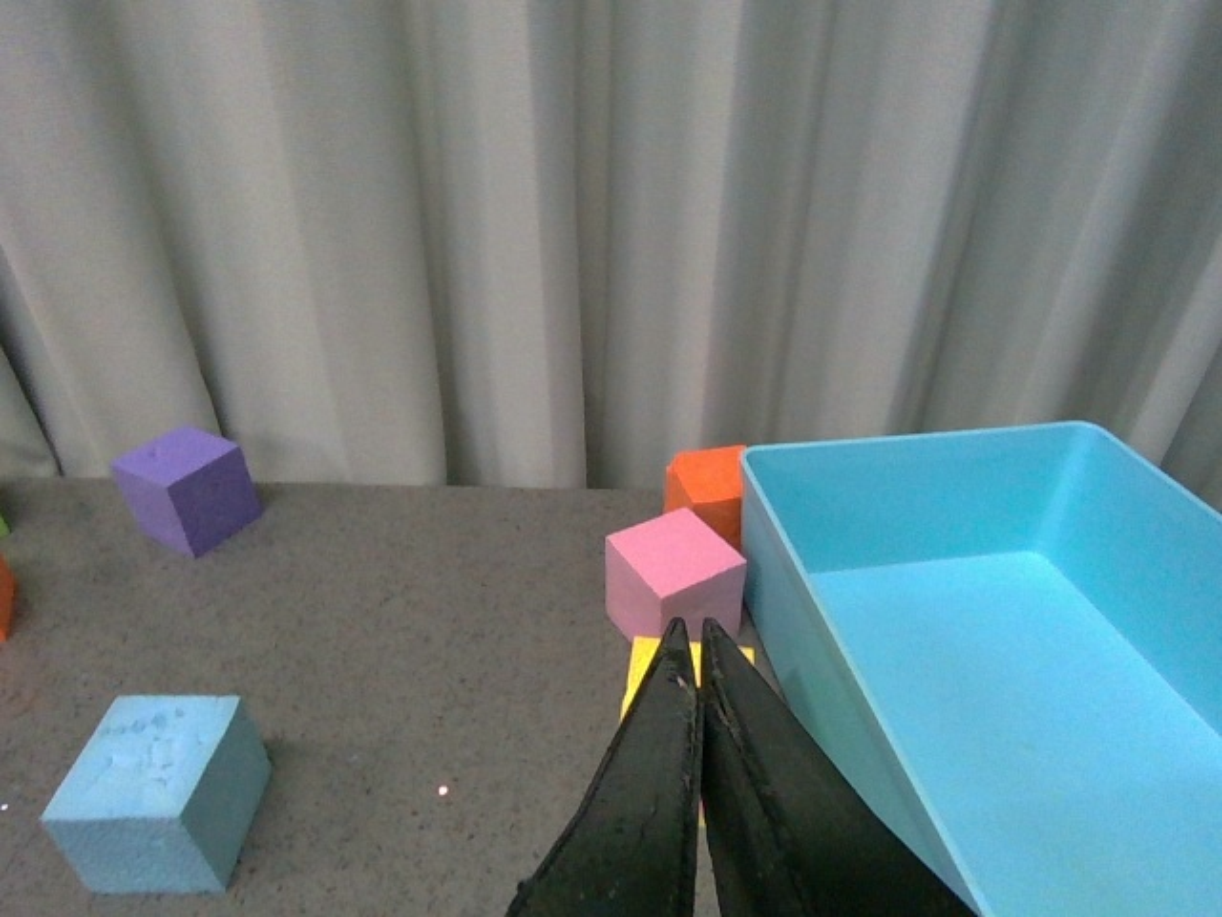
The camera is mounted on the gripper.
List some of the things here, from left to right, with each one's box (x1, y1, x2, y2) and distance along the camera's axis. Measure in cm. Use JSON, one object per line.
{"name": "light blue block", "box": [42, 695, 271, 894], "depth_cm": 30.3}
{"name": "purple block", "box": [111, 428, 262, 556], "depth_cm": 50.5}
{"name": "pink block", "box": [605, 508, 747, 640], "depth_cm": 42.2}
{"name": "orange block", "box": [664, 445, 745, 550], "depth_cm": 50.4}
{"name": "blue plastic bin", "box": [743, 422, 1222, 917], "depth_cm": 45.9}

